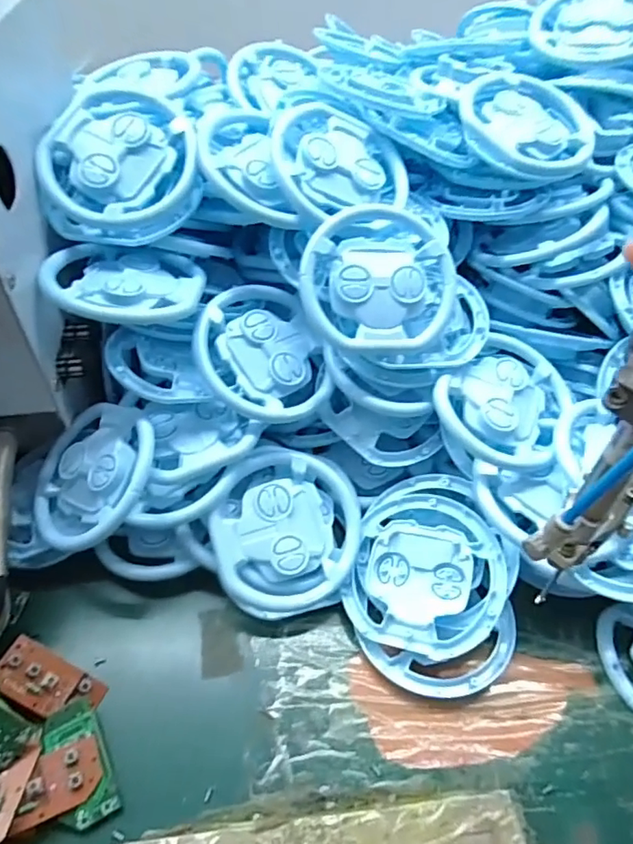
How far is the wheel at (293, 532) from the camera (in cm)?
36.1
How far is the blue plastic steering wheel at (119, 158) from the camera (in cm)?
36.4
